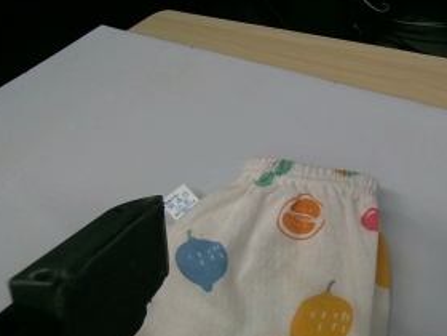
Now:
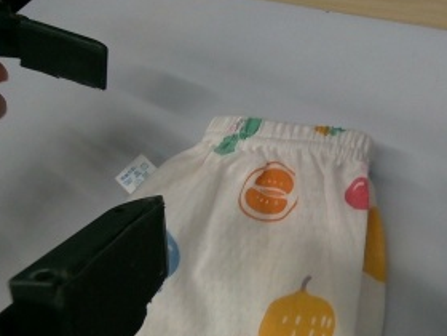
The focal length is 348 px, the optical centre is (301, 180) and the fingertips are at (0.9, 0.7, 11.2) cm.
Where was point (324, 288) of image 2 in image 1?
[345, 290]
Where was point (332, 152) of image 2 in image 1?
[350, 189]
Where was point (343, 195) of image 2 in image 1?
[359, 220]
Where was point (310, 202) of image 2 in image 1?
[334, 224]
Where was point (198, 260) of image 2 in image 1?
[241, 268]
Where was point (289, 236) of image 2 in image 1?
[316, 250]
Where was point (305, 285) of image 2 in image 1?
[330, 287]
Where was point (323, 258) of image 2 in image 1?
[344, 266]
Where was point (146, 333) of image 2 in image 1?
[195, 327]
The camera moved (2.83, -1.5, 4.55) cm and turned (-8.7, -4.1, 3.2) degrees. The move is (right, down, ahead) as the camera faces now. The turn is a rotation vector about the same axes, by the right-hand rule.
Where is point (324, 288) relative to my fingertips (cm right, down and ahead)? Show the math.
Match in image 1: (345, 290)
Lens distortion: small
Without the rotation = (345, 290) rotated by (8.7, 4.1, -3.2) degrees = (373, 232)
Disparity in y = 232 − 288 = -56 px
Pixels from centre = 232 − 180 = 52 px
Depth = (focal length × move down − pixels from centre × move ahead) ÷ disparity = (348 × (-1.5) − 52 × 4.55) ÷ (-56) = (-522 − 236.6) ÷ (-56) = -758.6 ÷ (-56) = 13.5 cm
Right of the camera = (x − centre x) × depth ÷ focal length = (324 − 301) × 13.5 ÷ 348 = 0.9 cm
Down from the camera = (y − centre y) × depth ÷ focal length = (288 − 180) × 13.5 ÷ 348 = 4.2 cm
From the fingertips = (right, down, depth) − fingertips = (0.9, 4.2, 13.5) − (0.9, 0.7, 11.2) = (0.0, 3.5, 2.3) cm
If I closed now, would that point be between the fingertips? no
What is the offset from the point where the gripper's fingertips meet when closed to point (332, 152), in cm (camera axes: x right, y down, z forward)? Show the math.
Match in image 1: (350, 189)
Lens distortion: small
Without the rotation = (350, 189) rotated by (8.7, 4.1, -3.2) degrees = (375, 132)
Disparity in x = 375 − 332 = 43 px
Pixels from centre = 375 − 301 = 74 px
Depth = (focal length × move right − pixels from centre × move ahead) ÷ disparity = (348 × 2.83 − 74 × 4.55) ÷ 43 = (984.84 − 336.7) ÷ 43 = 648.14 ÷ 43 = 15.1 cm
Right of the camera = (x − centre x) × depth ÷ focal length = (332 − 301) × 15.1 ÷ 348 = 1.3 cm
Down from the camera = (y − centre y) × depth ÷ focal length = (152 − 180) × 15.1 ÷ 348 = -1.2 cm
From the fingertips = (right, down, depth) − fingertips = (1.3, -1.2, 15.1) − (0.9, 0.7, 11.2) = (0.4, -1.9, 3.9) cm
If I closed now, would that point be between the fingertips? no
